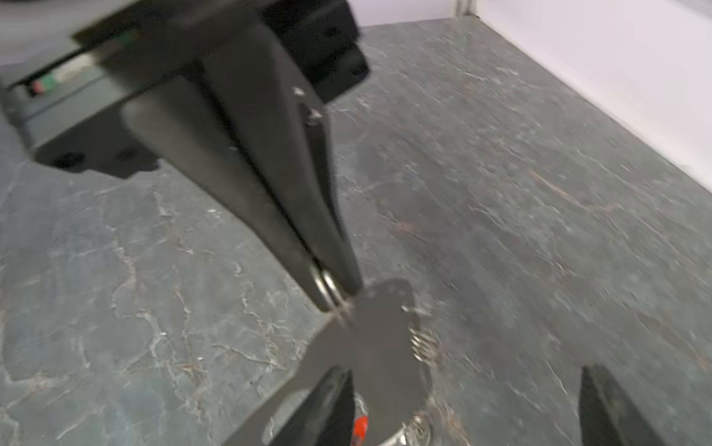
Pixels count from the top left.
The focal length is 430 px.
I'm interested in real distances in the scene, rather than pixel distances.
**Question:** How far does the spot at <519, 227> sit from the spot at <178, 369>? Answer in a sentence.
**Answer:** Measured in 3D, the distance from the spot at <178, 369> to the spot at <519, 227> is 290 millimetres.

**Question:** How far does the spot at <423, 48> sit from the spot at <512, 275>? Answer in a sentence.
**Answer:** Measured in 3D, the distance from the spot at <512, 275> to the spot at <423, 48> is 423 millimetres.

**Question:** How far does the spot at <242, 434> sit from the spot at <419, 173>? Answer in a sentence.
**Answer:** Measured in 3D, the distance from the spot at <419, 173> to the spot at <242, 434> is 263 millimetres.

